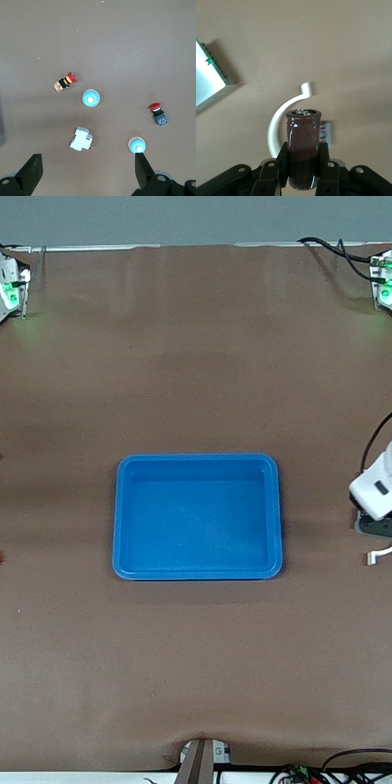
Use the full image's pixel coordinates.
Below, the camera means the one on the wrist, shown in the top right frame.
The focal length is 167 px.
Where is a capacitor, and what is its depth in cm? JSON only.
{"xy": [302, 148], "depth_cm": 13.0}
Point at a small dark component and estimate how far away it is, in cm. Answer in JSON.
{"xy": [325, 132], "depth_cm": 28.4}
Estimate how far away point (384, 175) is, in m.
0.31
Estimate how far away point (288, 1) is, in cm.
28.6
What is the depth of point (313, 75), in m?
0.30
